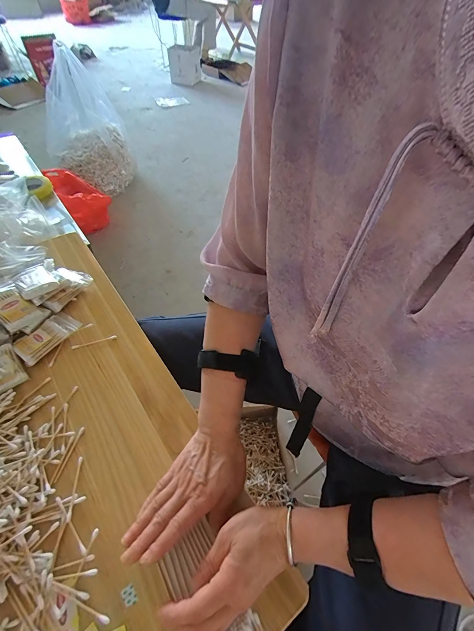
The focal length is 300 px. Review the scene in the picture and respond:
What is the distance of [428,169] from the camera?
0.498ft

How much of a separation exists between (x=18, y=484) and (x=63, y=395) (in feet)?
0.400

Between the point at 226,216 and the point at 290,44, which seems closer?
the point at 290,44

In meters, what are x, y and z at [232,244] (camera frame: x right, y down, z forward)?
(-0.005, -0.081, 0.336)

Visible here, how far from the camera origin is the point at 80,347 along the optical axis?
1.619ft

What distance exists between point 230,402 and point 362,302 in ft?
0.675

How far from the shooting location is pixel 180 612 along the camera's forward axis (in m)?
0.271

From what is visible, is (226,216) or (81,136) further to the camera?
(81,136)

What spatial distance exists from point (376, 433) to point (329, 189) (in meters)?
0.211

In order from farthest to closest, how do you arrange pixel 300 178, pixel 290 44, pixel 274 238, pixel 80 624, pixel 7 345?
pixel 7 345 → pixel 80 624 → pixel 274 238 → pixel 300 178 → pixel 290 44

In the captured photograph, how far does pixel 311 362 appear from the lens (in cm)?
31.1

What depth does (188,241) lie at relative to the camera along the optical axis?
140.1 cm

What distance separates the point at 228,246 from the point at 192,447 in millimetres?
252

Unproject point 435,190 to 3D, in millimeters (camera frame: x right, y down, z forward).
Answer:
(101, -64, 150)

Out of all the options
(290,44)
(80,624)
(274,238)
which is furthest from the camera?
(80,624)

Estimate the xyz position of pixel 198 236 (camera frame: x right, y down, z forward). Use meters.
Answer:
(-0.187, -0.380, 1.429)

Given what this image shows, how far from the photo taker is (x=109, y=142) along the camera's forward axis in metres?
1.505

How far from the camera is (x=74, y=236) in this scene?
684mm

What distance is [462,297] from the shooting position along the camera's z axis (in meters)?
0.148

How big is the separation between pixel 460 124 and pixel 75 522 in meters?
0.483

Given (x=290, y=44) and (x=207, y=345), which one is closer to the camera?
(x=290, y=44)

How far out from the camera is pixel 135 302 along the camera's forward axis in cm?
119.0

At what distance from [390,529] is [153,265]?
1224mm
